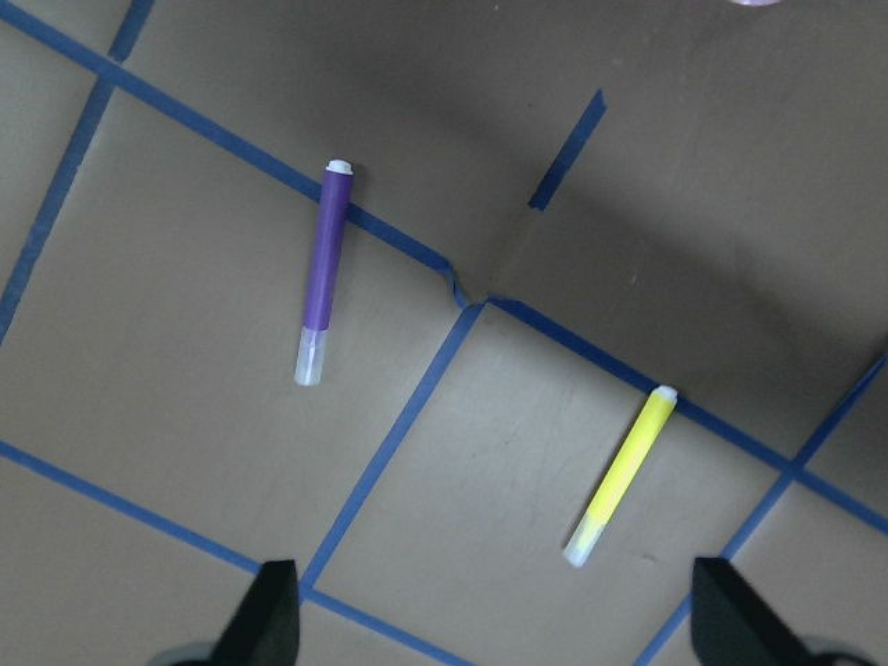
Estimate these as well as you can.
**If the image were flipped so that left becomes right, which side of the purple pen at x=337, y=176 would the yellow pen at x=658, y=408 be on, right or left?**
Left.

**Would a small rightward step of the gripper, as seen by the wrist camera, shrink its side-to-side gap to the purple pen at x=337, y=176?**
No.

